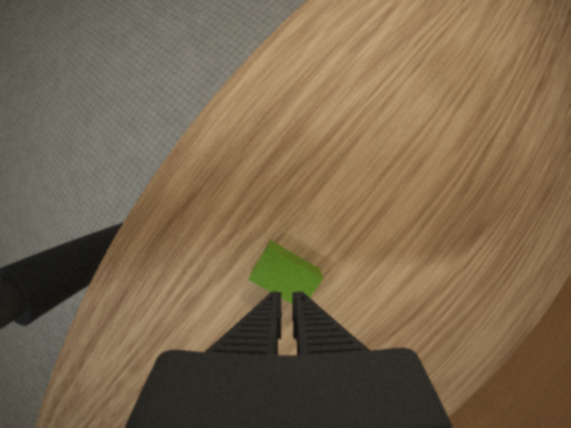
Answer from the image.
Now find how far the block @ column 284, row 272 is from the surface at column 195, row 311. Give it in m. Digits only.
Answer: 0.110
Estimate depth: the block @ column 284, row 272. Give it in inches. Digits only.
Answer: 9.3
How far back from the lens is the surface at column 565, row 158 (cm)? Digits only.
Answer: 24.2
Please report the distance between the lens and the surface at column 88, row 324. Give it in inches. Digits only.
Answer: 10.9
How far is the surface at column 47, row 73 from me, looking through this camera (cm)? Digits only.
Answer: 88.3
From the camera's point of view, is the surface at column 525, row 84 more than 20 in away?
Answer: Nope.
